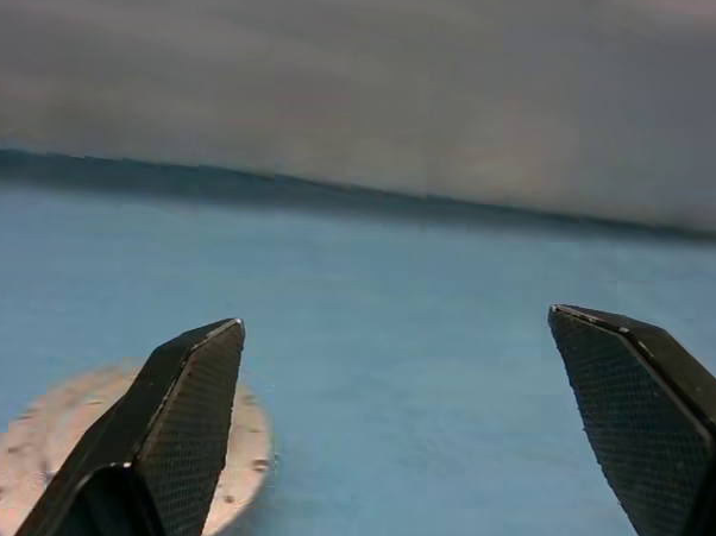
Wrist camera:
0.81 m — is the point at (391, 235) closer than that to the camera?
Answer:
Yep.
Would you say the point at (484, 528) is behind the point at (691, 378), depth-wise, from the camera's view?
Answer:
Yep.
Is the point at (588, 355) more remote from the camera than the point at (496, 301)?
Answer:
Nope.
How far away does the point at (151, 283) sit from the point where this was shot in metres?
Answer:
It's about 0.287 m away.
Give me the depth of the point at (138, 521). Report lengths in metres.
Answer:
Roughly 0.062 m from the viewpoint.
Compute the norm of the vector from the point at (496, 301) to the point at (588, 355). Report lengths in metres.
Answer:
0.267 m
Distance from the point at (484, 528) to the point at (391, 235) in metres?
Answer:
I get 0.268 m.
